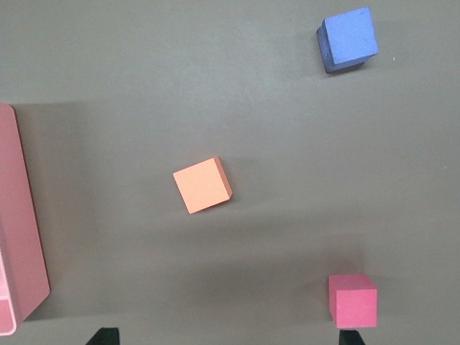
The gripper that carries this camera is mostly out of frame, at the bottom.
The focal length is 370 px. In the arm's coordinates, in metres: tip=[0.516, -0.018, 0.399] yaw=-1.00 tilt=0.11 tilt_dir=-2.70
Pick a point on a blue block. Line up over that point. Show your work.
Blue block: pixel (345, 34)
Where the gripper would land: (251, 187)
Offset right in the picture ≈ 0.125 m
Offset up in the picture ≈ 0.204 m
Picture right, in the arm's axes = (cos(yaw), sin(yaw)) = (cos(-1.00), sin(-1.00)) = (0.540, -0.841)
Picture up, in the arm's axes = (-sin(yaw), cos(yaw)) = (0.841, 0.540)
Move = offset right × picture right + offset up × picture up = 0.125 × (0.540, -0.841) + 0.204 × (0.841, 0.540) = (0.239, 0.005) m
Target = tip + move = (0.516, -0.018) + (0.239, 0.005) = (0.755, -0.013) m
Distance to move = √(0.239² + 0.005²) = 0.239 m
Lined up before moving (within 0.02 m)? 0.239 ≥ 0.02, so no
